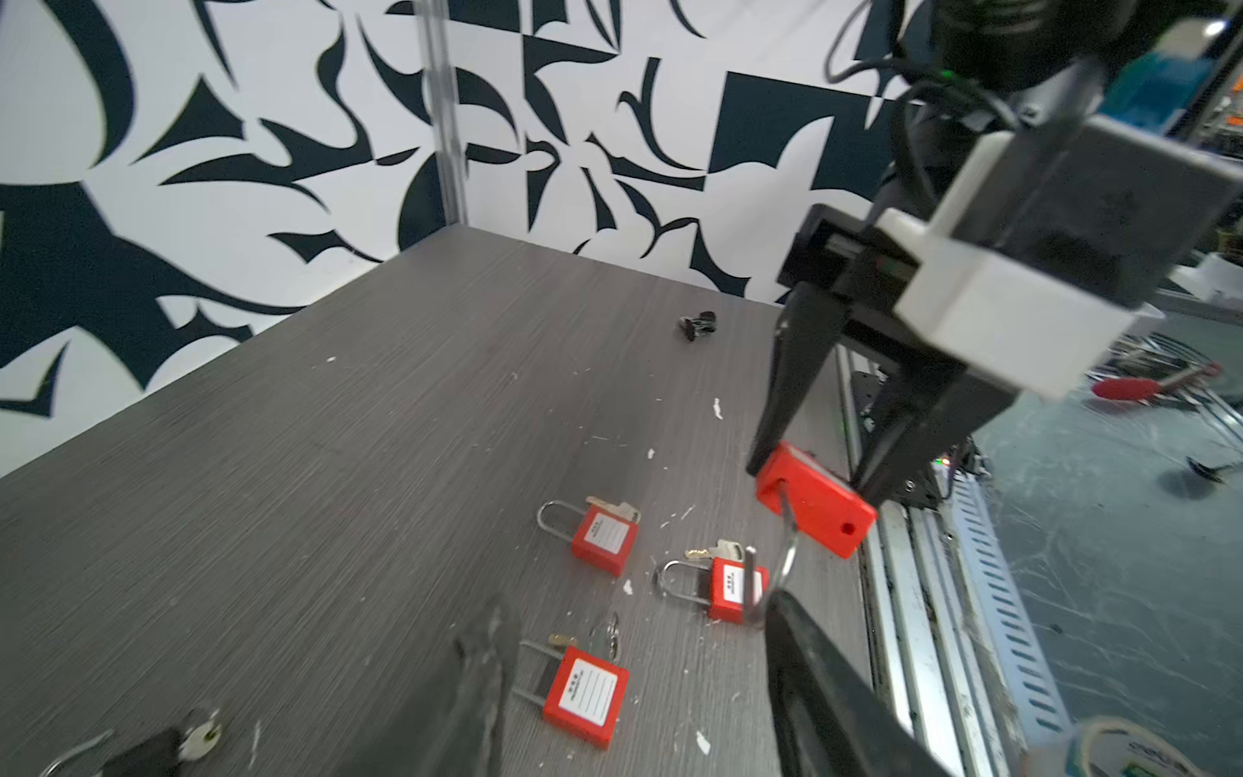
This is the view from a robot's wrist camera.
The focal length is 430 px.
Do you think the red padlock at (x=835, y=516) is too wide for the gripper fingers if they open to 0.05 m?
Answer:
no
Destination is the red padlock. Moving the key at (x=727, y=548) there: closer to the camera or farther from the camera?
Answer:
closer
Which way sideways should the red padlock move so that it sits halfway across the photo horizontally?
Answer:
left
